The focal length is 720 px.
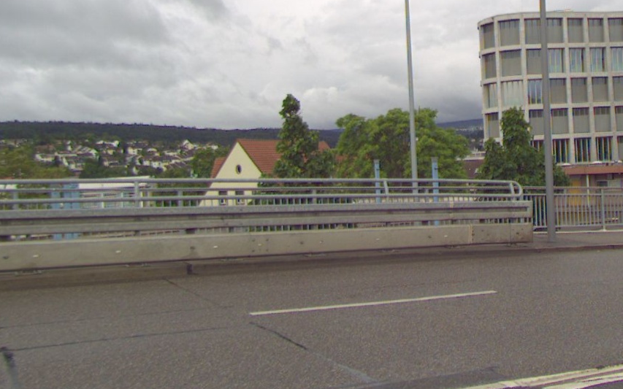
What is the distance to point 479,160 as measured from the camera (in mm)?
17240

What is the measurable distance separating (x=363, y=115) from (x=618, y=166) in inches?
861

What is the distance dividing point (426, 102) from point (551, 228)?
51.2 meters

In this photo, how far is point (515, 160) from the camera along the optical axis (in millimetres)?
17213

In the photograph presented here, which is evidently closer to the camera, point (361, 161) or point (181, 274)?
point (181, 274)

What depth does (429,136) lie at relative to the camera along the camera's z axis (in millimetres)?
58413

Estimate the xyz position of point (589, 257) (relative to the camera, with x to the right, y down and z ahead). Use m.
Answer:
(4.43, 0.99, 11.01)

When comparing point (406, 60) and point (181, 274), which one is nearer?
point (181, 274)

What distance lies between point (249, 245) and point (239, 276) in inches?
17.9

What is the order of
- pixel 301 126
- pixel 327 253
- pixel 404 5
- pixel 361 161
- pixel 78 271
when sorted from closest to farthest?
1. pixel 78 271
2. pixel 327 253
3. pixel 301 126
4. pixel 404 5
5. pixel 361 161

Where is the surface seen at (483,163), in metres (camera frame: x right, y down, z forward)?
(4.21, -0.73, 17.26)

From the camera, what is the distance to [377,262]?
38.1ft

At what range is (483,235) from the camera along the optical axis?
12702 millimetres

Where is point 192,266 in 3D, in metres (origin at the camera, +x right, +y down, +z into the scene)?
(-1.63, 0.97, 10.54)

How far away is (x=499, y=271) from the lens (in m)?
9.79

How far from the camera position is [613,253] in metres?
11.7

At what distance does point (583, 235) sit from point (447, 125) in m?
51.6

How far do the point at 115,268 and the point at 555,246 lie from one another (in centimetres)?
758

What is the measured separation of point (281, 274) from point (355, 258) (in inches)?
46.7

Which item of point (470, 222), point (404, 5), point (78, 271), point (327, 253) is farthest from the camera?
point (404, 5)

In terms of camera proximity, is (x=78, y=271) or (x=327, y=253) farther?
(x=327, y=253)

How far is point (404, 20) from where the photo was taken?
1619 cm

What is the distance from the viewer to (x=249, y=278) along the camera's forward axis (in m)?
11.1
